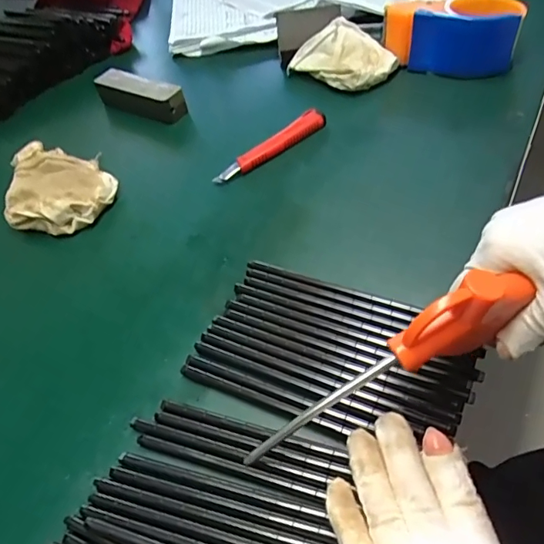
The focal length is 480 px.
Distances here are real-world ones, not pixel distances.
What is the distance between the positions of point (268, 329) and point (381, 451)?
113 millimetres

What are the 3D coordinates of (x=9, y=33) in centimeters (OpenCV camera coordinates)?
(-36.1, -32.8, 65.6)

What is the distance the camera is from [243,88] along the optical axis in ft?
2.07

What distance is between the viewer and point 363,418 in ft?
0.94

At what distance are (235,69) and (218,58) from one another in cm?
3.2

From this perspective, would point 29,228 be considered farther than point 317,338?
Yes

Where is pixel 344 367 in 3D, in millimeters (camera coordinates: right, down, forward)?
(47, 61, 308)

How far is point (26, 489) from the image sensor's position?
29.4 cm

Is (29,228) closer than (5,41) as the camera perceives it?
Yes

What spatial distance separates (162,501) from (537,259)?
9.54 inches

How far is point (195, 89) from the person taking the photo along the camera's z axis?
674mm

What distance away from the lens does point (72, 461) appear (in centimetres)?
30.1

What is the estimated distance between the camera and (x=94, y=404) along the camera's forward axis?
1.071ft

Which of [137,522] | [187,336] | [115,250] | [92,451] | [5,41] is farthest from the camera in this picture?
[5,41]

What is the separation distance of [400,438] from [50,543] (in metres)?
0.20

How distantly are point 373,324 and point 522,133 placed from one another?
261mm

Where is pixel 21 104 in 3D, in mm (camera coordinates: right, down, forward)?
(-327, -218, 622)

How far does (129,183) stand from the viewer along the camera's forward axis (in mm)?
490

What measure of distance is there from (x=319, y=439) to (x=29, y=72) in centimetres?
59.4

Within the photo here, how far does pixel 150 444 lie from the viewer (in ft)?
0.97

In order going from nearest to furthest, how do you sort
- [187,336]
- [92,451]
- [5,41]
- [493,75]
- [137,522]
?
[137,522]
[92,451]
[187,336]
[493,75]
[5,41]

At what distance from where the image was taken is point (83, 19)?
65.2 cm

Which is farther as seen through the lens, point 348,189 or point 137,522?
point 348,189
